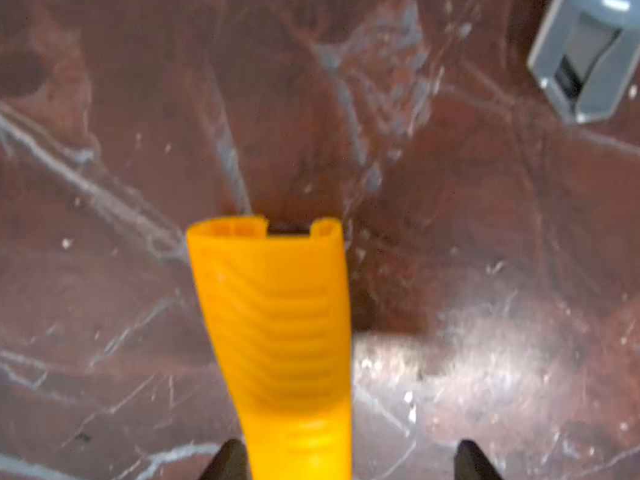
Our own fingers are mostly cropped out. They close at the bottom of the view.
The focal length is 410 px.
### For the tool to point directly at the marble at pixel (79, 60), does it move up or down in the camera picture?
up

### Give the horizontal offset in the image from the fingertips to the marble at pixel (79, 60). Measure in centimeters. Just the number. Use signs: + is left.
+6.2

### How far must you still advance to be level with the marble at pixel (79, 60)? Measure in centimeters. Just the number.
3.6

